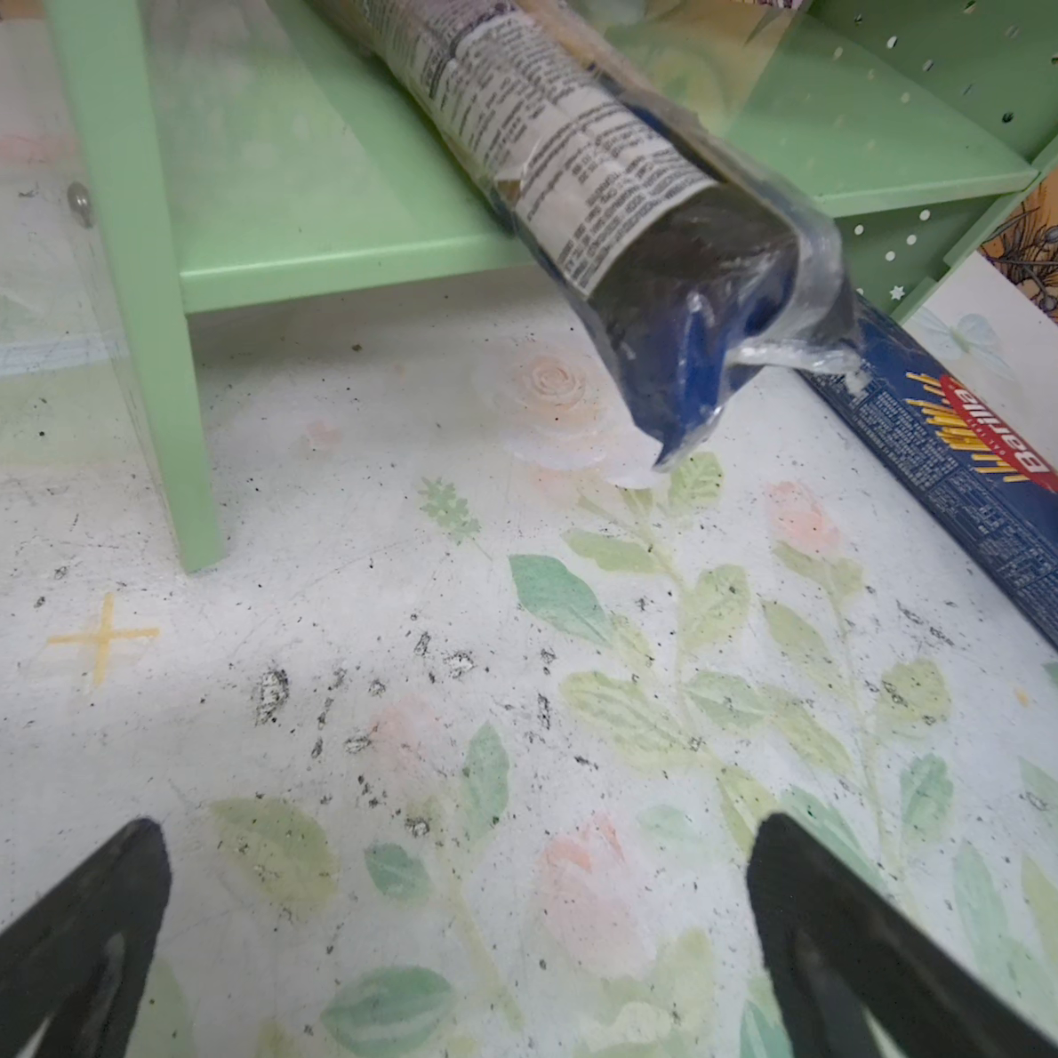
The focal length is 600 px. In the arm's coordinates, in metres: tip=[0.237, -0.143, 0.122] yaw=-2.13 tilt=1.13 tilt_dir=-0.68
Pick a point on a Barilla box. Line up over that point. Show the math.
Barilla box: pixel (1044, 542)
Going straight down, the gripper lands at: (367, 930)
Gap right in the image ≈ 0.334 m
Gap up in the image ≈ 0.157 m
Image right, in the arm's axes = (cos(yaw), sin(yaw)) = (cos(-2.13), sin(-2.13)) = (-0.531, -0.848)
Image up, in the arm's axes = (-sin(yaw), cos(yaw)) = (0.848, -0.531)
Move = gap right × image right + gap up × image up = 0.334 × (-0.531, -0.848) + 0.157 × (0.848, -0.531) = (-0.044, -0.367) m
Target = tip + move = (0.237, -0.143) + (-0.044, -0.367) = (0.193, -0.510) m
Length of the move = √((-0.044)² + (-0.367)²) = 0.370 m
Lined up before the move (within 0.02 m)? 0.370 ≥ 0.02, so no
